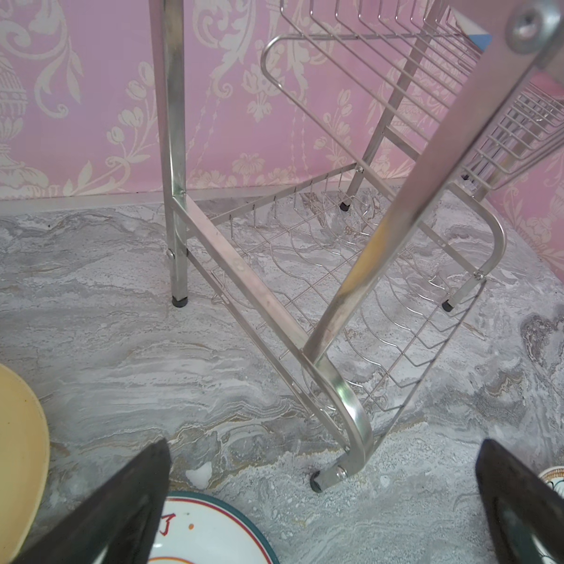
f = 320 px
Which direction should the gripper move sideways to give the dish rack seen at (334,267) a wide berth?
left

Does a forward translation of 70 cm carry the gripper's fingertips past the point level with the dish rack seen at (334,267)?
yes

